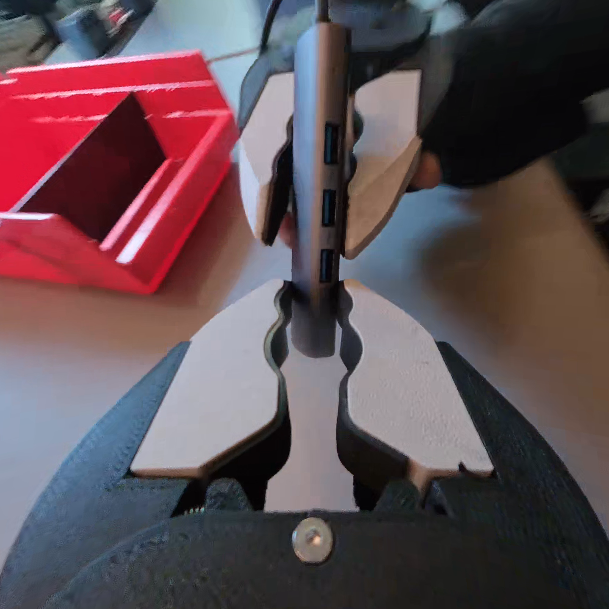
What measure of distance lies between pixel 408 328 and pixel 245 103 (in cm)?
13.0

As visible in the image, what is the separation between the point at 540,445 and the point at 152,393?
83mm

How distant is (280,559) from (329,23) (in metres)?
0.127

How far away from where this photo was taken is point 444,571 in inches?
1.80

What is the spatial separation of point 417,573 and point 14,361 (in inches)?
14.24

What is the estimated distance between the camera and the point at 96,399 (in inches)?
10.23

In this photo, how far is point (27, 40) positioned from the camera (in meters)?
3.518

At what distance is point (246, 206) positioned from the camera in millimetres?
140

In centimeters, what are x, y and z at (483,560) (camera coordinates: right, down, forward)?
(2.5, 3.6, 4.7)

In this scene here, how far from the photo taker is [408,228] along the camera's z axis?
0.287 meters

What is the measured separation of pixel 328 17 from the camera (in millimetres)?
108

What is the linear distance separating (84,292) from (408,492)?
0.351 m

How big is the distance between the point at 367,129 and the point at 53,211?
28.9 centimetres

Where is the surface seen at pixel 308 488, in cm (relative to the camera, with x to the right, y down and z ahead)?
(0.3, 10.7, 19.7)

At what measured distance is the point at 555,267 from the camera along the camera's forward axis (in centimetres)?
23.8

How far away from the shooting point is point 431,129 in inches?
11.07

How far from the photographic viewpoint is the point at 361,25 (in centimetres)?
16.6

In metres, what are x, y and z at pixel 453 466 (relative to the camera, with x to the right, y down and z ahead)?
(0.028, 0.030, 0.063)
